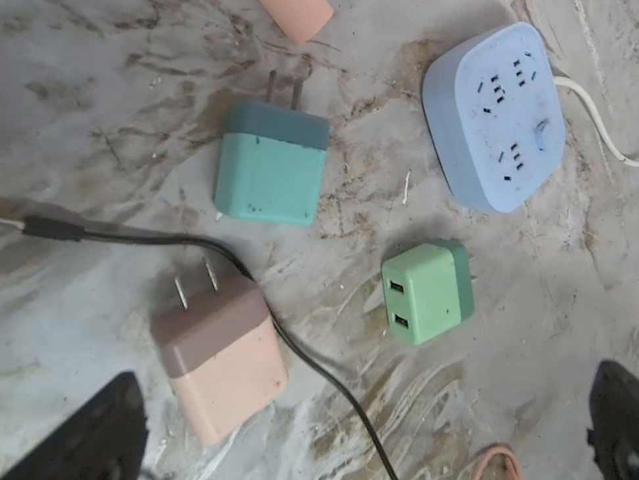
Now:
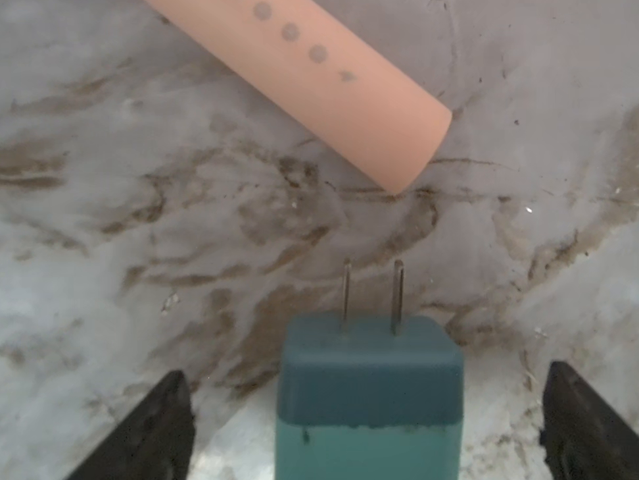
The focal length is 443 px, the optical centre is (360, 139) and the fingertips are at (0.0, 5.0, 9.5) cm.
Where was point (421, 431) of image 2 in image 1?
[310, 149]
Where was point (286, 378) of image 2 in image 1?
[245, 112]
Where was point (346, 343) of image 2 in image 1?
[273, 105]
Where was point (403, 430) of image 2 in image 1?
[302, 147]
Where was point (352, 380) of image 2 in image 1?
[279, 121]
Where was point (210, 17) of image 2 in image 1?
out of view
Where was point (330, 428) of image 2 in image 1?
[269, 139]
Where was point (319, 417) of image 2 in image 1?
[264, 132]
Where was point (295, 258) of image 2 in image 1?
[234, 74]
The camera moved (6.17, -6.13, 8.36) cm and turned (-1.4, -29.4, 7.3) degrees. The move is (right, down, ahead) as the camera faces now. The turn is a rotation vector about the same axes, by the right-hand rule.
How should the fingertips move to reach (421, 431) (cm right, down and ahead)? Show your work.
Same point in image 1: (310, 149)
Lens distortion: small
With the camera's turn undone = (310, 149) rotated by (1.4, 29.4, -7.3) degrees = (548, 130)
Parallax in y = 130 - 431 = -301 px
Pixels from centre = 130 - 139 = -9 px
Depth = (focal length * move down - pixels from centre * move ahead) / parallax = (443 * (-6.13) - (-9) * 8.36) / (-301) = (-2715.59 - (-75.24)) / (-301) = -2640.35 / (-301) = 8.8 cm
Right of the camera ~ 1.2 cm
Down from the camera ~ 5.4 cm
From the fingertips = (right, down, depth) - fingertips = (1.2, 5.4, 8.8) - (0.0, 5.0, 9.5) = (1.2, 0.4, -0.7) cm
Between the fingers? yes
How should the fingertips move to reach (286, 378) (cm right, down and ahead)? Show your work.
Same point in image 1: (245, 112)
Lens distortion: small
With the camera's turn undone = (245, 112) rotated by (1.4, 29.4, -7.3) degrees = (474, 101)
Parallax in y = 101 - 378 = -277 px
Pixels from centre = 101 - 139 = -38 px
Depth = (focal length * move down - pixels from centre * move ahead) / parallax = (443 * (-6.13) - (-38) * 8.36) / (-277) = (-2715.59 - (-317.68)) / (-277) = -2397.91 / (-277) = 8.7 cm
Right of the camera ~ -1.4 cm
Down from the camera ~ 4.4 cm
From the fingertips = (right, down, depth) - fingertips = (-1.4, 4.4, 8.7) - (0.0, 5.0, 9.5) = (-1.4, -0.6, -0.8) cm
Between the fingers? maybe
